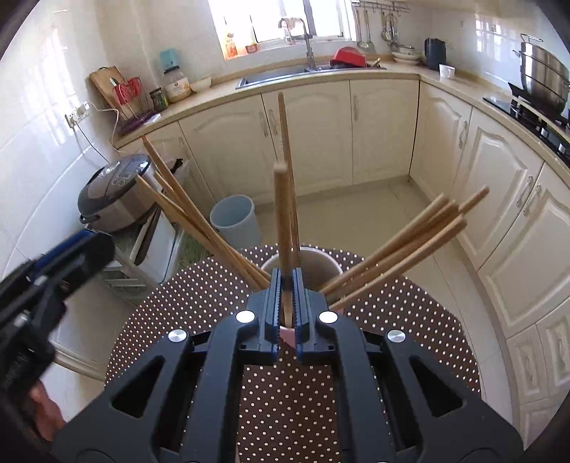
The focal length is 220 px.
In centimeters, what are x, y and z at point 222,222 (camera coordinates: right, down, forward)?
(-35.7, 1.5, 119.1)

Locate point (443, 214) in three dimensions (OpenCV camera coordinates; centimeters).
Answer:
(7.3, -0.2, 8.4)

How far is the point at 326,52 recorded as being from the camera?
117.6 cm

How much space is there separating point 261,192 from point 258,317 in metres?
1.246

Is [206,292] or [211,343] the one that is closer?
[211,343]

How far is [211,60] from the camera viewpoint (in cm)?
111.1

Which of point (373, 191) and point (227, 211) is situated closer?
point (227, 211)

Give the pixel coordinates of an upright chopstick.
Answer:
(282, 221)

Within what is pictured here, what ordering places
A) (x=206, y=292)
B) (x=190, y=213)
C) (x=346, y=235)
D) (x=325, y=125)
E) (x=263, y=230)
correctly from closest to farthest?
(x=190, y=213)
(x=206, y=292)
(x=325, y=125)
(x=346, y=235)
(x=263, y=230)

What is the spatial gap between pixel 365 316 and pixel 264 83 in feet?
3.254

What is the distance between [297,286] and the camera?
103 millimetres

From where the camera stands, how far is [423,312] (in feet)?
0.742

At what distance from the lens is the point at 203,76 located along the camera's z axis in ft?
3.847

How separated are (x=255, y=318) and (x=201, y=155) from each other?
1.138 meters

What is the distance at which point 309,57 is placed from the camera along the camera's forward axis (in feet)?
3.588

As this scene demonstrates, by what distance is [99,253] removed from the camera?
0.081 m

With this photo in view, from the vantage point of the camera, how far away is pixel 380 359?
0.202 ft

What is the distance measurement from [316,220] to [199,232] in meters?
1.160
